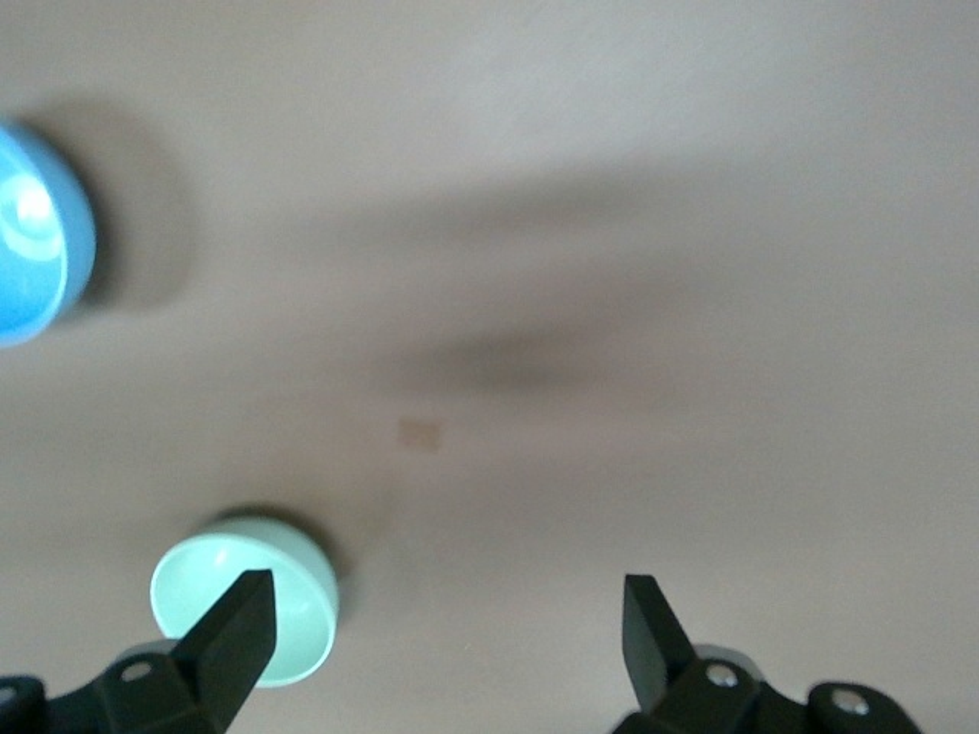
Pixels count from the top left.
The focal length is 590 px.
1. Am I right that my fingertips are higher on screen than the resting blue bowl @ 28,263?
no
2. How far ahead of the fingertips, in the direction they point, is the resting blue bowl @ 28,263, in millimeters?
222 millimeters
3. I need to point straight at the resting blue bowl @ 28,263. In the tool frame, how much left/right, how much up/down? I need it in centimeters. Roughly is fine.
left 28 centimeters and up 10 centimeters
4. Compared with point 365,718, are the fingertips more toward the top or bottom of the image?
top
